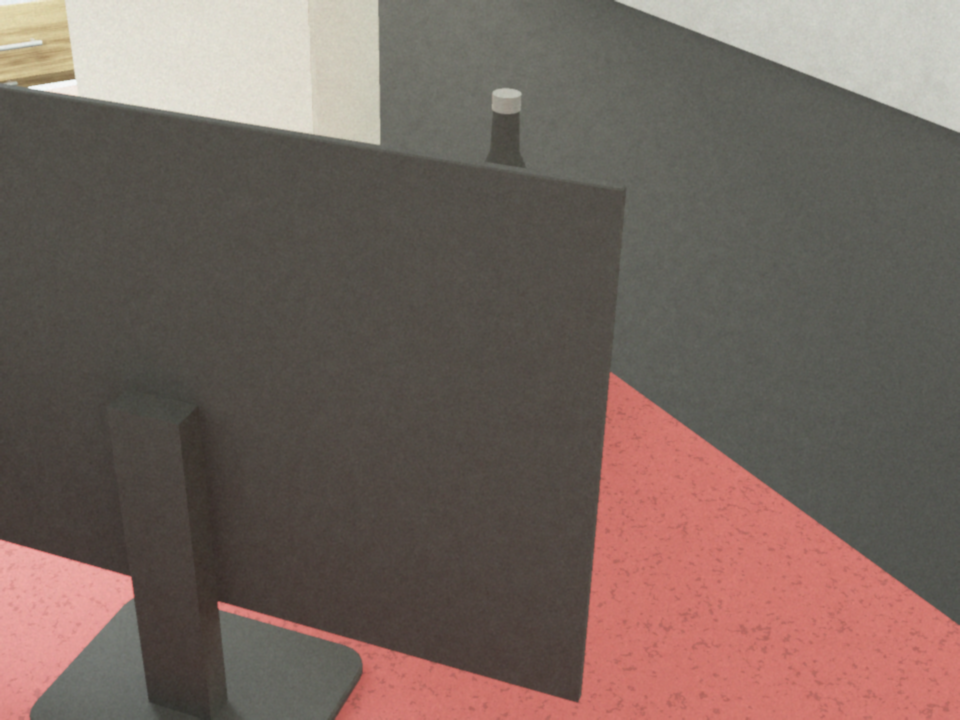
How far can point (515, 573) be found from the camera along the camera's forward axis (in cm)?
85.0

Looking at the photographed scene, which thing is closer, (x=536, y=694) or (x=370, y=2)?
(x=536, y=694)

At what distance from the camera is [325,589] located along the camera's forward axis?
0.919 meters

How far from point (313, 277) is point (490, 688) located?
0.415 m

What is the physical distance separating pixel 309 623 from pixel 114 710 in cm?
18.5

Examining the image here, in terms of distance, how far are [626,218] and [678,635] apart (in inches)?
106.82

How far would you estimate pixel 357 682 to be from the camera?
3.414ft

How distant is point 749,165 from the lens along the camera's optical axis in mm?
4098

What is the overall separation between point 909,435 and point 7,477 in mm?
2217

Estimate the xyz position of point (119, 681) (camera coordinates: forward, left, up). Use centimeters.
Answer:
(102.6, 28.3, -25.2)

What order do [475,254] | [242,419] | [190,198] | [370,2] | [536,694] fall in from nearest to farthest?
[475,254]
[190,198]
[242,419]
[536,694]
[370,2]

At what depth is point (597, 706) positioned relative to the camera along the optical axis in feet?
3.377

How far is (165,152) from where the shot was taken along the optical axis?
2.583ft

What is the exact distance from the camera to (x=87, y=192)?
82.3cm

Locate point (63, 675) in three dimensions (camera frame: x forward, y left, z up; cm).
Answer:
(103.0, 32.8, -24.9)

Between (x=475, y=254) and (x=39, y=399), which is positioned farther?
(x=39, y=399)

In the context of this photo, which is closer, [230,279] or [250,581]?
[230,279]

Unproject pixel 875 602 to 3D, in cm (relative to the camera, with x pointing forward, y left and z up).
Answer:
(114.4, -34.6, -21.2)

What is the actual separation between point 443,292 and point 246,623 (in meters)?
0.447

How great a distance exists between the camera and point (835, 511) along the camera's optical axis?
2.555 m

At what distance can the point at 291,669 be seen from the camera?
3.419 ft

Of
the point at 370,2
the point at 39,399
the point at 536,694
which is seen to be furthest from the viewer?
the point at 370,2

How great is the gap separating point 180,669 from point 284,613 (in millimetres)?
99
